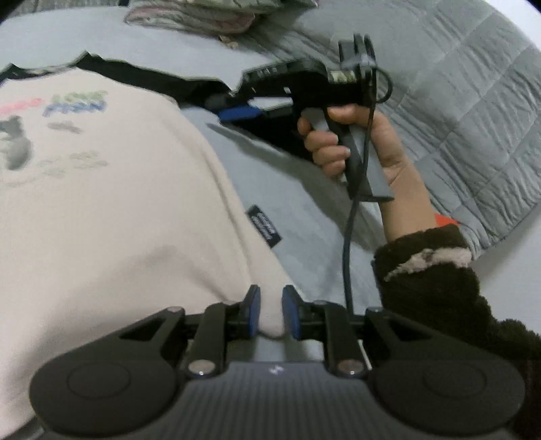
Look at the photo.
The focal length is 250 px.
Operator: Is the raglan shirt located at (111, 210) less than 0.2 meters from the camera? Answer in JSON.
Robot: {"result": true}
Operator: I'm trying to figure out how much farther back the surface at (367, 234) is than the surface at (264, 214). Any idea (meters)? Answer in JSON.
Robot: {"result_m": 0.068}
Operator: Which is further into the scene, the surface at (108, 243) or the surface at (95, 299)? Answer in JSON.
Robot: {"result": "surface at (108, 243)"}
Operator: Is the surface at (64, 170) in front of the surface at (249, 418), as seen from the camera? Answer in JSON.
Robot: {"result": false}
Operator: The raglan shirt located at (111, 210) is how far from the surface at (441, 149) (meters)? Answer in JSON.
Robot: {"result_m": 0.600}
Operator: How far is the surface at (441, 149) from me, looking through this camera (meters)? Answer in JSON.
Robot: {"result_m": 0.459}
